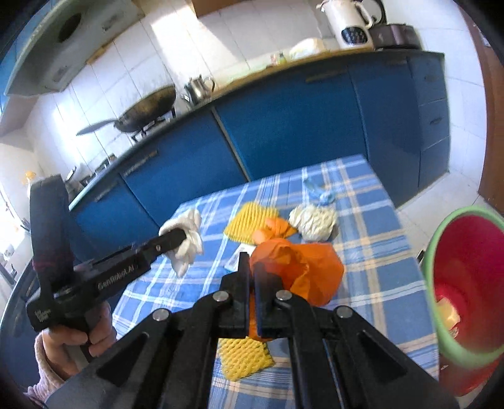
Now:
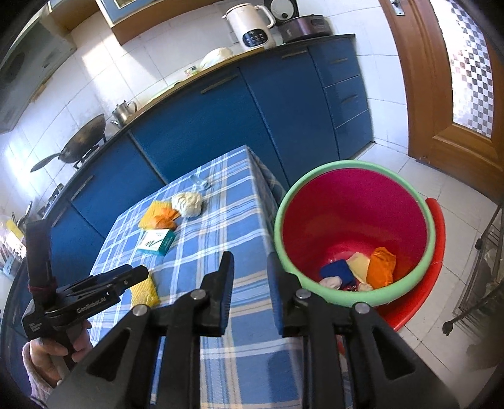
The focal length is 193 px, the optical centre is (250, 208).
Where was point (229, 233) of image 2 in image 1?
[382, 280]
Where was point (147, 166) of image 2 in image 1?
[229, 153]
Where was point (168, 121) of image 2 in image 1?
[263, 105]
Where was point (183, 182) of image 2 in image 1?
[284, 184]
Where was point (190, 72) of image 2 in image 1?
[277, 58]
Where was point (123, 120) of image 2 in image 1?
[196, 96]
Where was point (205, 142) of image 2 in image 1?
[302, 139]
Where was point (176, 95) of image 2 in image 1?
[277, 77]
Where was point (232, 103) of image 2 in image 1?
[336, 101]
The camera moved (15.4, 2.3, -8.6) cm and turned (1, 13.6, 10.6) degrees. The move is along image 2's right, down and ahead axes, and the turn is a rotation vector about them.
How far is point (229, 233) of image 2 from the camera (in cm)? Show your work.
Same point in image 1: (382, 280)
Lens distortion: too large to triangulate
Estimated depth ≈ 29.3 cm
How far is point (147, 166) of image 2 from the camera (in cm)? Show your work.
Same point in image 1: (229, 153)
Lens distortion: too large to triangulate
Estimated depth ≈ 62.9 cm
